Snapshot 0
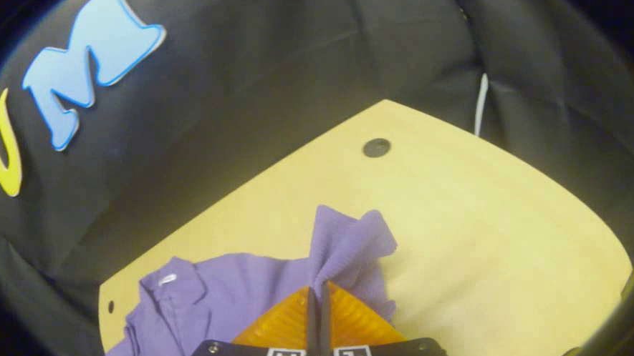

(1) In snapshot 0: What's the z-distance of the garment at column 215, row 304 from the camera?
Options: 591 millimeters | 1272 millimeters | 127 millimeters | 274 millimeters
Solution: 274 millimeters
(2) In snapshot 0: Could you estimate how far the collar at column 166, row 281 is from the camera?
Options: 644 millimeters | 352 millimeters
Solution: 352 millimeters
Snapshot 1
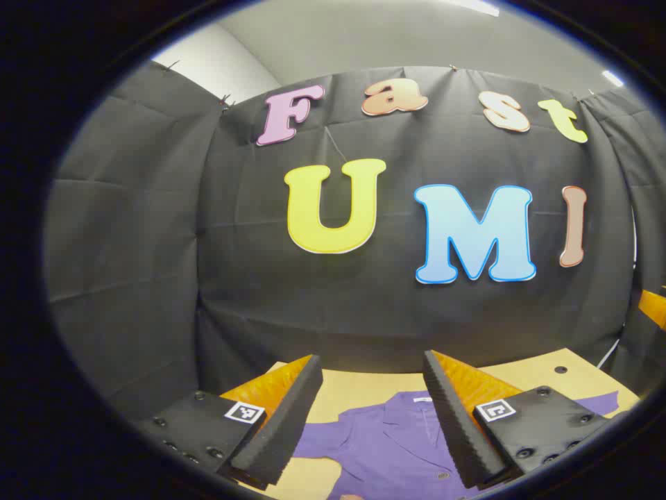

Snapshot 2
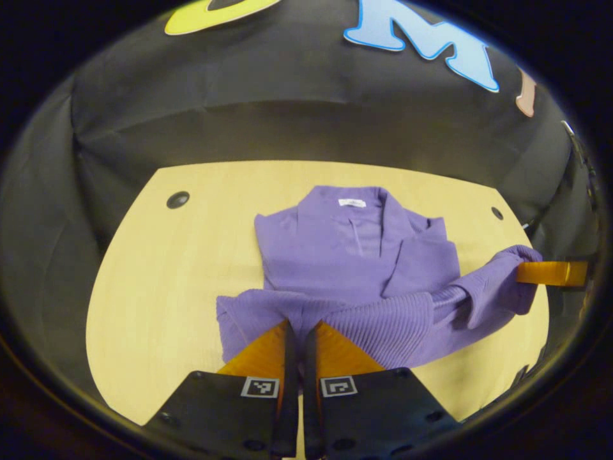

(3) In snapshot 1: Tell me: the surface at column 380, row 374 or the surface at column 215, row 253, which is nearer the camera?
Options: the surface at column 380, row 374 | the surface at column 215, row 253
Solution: the surface at column 380, row 374
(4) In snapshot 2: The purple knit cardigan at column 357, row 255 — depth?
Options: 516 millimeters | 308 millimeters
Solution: 308 millimeters
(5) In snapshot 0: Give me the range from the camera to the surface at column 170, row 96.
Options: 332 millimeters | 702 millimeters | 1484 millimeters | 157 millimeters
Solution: 332 millimeters
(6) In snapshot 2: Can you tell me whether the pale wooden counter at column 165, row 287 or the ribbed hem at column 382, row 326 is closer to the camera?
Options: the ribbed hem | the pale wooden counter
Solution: the ribbed hem
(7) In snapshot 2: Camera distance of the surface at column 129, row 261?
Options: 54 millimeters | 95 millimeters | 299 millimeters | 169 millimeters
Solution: 299 millimeters
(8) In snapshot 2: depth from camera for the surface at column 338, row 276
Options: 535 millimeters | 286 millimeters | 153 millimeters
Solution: 286 millimeters
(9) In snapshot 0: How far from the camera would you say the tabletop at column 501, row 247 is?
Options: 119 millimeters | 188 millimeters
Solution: 188 millimeters
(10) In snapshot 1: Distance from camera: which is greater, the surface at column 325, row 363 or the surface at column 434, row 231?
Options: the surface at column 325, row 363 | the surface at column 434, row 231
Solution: the surface at column 325, row 363
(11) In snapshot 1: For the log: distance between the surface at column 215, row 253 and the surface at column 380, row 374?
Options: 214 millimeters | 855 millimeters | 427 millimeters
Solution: 855 millimeters
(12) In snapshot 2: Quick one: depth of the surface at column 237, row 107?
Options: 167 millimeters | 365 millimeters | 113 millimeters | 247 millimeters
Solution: 365 millimeters
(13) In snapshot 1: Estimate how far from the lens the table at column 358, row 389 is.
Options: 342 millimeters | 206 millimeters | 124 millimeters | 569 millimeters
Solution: 569 millimeters
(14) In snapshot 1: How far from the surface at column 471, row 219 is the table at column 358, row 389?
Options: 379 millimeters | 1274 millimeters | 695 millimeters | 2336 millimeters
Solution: 695 millimeters
